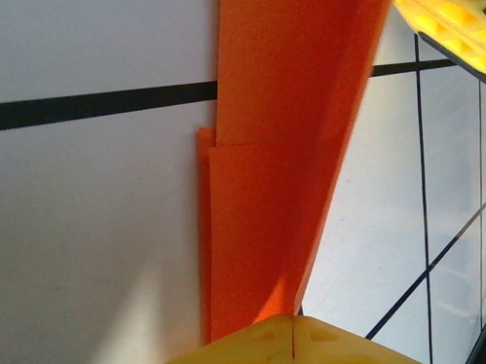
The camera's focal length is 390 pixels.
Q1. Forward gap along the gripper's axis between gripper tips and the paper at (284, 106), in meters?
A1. The paper at (284, 106) lies ahead of the gripper tips, along the gripper axis, by 0.026 meters.

